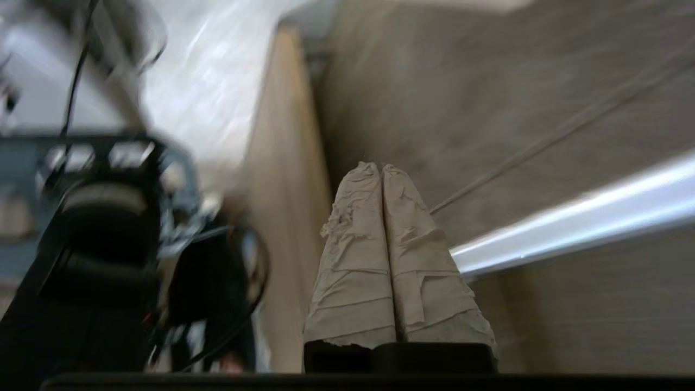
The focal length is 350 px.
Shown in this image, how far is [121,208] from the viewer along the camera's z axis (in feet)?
0.95

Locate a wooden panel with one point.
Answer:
[282,217]

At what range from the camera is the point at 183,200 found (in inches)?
14.55

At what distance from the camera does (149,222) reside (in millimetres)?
300
